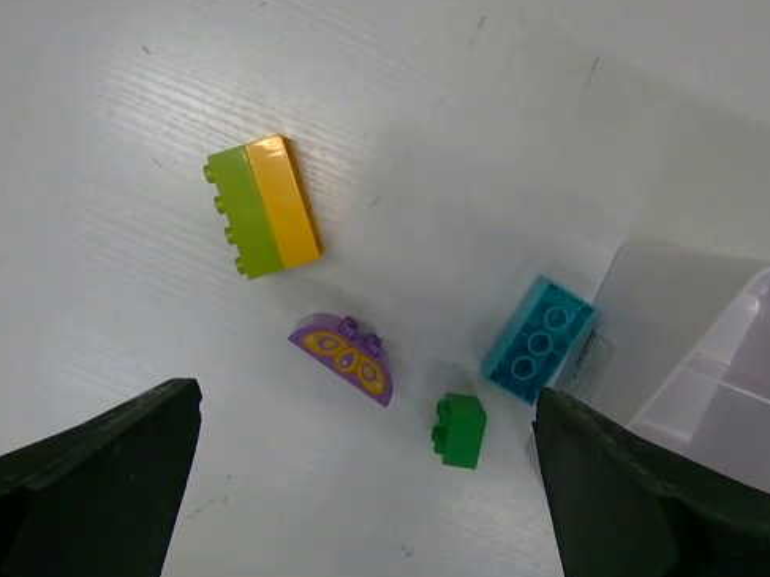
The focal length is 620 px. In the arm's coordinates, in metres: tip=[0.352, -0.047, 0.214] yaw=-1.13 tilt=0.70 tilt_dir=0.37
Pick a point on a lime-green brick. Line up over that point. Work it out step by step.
Lime-green brick: at (228, 171)
Where the gripper would land: (359, 291)
Error right in the image ≈ -0.063 m
Error up in the image ≈ 0.063 m
Image right, in the arm's axes = (cos(yaw), sin(yaw)) = (cos(-1.13), sin(-1.13)) = (0.427, -0.904)
Image up, in the arm's axes = (-sin(yaw), cos(yaw)) = (0.904, 0.427)
Move = error right × image right + error up × image up = -0.063 × (0.427, -0.904) + 0.063 × (0.904, 0.427) = (0.030, 0.084) m
Target = tip + move = (0.352, -0.047) + (0.030, 0.084) = (0.382, 0.037) m
Length of the move = √(0.030² + 0.084²) = 0.089 m
Already lined up (within 0.02 m)? 0.089 ≥ 0.02, so no
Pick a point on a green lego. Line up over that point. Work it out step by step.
Green lego: at (457, 437)
Where the gripper would land: (359, 291)
Error right in the image ≈ 0.053 m
Error up in the image ≈ -0.075 m
Image right, in the arm's axes = (cos(yaw), sin(yaw)) = (cos(-1.13), sin(-1.13)) = (0.427, -0.904)
Image up, in the arm's axes = (-sin(yaw), cos(yaw)) = (0.904, 0.427)
Move = error right × image right + error up × image up = 0.053 × (0.427, -0.904) + (-0.075) × (0.904, 0.427) = (-0.045, -0.080) m
Target = tip + move = (0.352, -0.047) + (-0.045, -0.080) = (0.307, -0.127) m
Length of the move = √((-0.045)² + (-0.080)²) = 0.092 m
Already lined up (within 0.02 m)? 0.092 ≥ 0.02, so no
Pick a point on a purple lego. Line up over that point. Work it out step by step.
Purple lego: at (331, 339)
Where the gripper would land: (359, 291)
Error right in the image ≈ -0.014 m
Error up in the image ≈ -0.021 m
Image right, in the arm's axes = (cos(yaw), sin(yaw)) = (cos(-1.13), sin(-1.13)) = (0.427, -0.904)
Image up, in the arm's axes = (-sin(yaw), cos(yaw)) = (0.904, 0.427)
Move = error right × image right + error up × image up = -0.014 × (0.427, -0.904) + (-0.021) × (0.904, 0.427) = (-0.025, 0.004) m
Target = tip + move = (0.352, -0.047) + (-0.025, 0.004) = (0.327, -0.043) m
Length of the move = √((-0.025)² + 0.004²) = 0.025 m
Already lined up (within 0.02 m)? 0.025 ≥ 0.02, so no
